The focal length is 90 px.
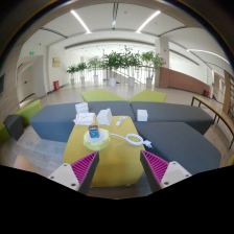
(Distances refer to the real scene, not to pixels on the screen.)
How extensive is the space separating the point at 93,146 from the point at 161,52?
522.3 centimetres

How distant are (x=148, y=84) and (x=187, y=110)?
12.408 feet

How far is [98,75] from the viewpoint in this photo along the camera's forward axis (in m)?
5.388

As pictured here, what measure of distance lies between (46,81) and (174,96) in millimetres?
6069

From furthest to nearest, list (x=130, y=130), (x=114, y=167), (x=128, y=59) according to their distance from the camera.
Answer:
(x=128, y=59) → (x=130, y=130) → (x=114, y=167)

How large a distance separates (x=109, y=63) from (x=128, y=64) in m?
0.878

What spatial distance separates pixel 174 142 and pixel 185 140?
0.105 meters

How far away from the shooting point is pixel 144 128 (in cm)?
62.8

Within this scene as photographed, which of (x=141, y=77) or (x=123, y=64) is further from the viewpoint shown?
(x=141, y=77)

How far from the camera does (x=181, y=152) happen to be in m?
0.405

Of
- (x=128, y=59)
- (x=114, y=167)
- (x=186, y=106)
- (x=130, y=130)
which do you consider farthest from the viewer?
(x=128, y=59)

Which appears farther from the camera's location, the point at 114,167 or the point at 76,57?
the point at 76,57

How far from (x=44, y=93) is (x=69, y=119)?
4581 mm

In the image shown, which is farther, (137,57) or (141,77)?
(141,77)

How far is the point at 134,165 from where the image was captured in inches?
14.52

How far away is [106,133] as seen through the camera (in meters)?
0.470

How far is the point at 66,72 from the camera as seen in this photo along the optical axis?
515.8 cm

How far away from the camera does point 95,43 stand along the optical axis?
422.5 cm

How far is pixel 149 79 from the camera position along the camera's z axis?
13.665ft

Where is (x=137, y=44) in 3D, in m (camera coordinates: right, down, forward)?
(1.327, -4.758, 4.454)

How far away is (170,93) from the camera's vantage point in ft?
11.123

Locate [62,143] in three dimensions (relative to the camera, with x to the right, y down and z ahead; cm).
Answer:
(-68.4, 33.4, 95.1)

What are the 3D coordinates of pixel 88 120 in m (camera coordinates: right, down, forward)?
(-0.191, 0.025, 0.583)
